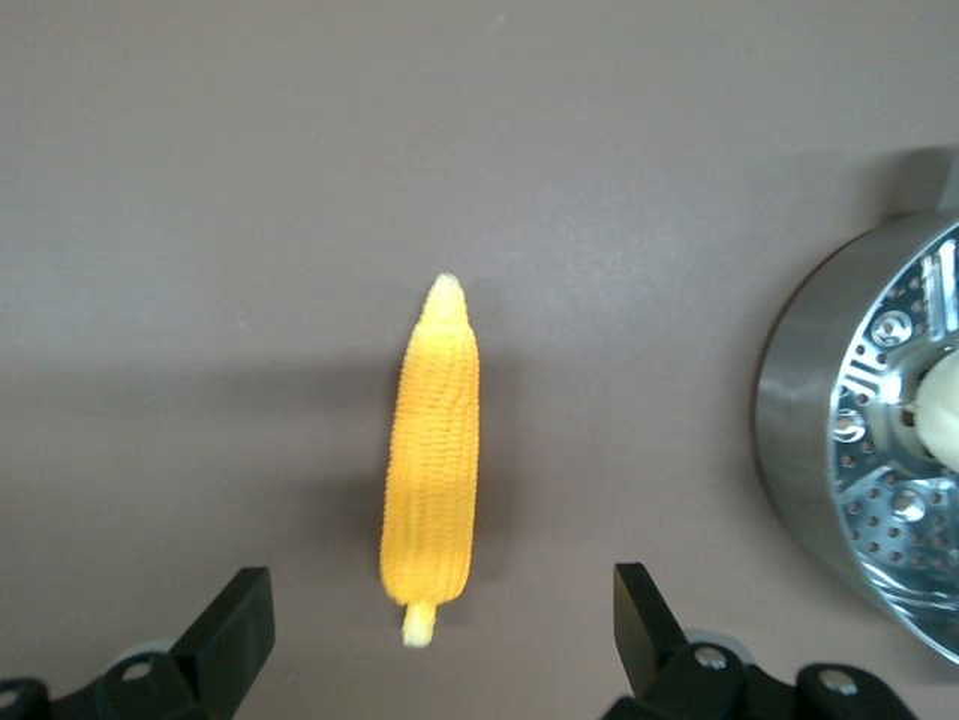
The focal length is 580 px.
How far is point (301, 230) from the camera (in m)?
0.33
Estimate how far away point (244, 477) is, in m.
0.34
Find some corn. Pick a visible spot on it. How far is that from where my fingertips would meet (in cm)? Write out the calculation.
Where the fingertips would meet: pixel (445, 573), depth ≈ 16.4 cm
Corn: pixel (432, 458), depth ≈ 30.2 cm
Ahead = object depth - fingertip depth = 30.2 - 16.4 = 13.8 cm
Right of the fingertips ≈ -1.6 cm
Down from the fingertips ≈ -1.0 cm
Total distance = √(ahead² + right² + down²) = √(13.8² + (-1.6)² + (-1.0)²) = 13.9 cm
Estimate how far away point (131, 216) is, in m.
0.33
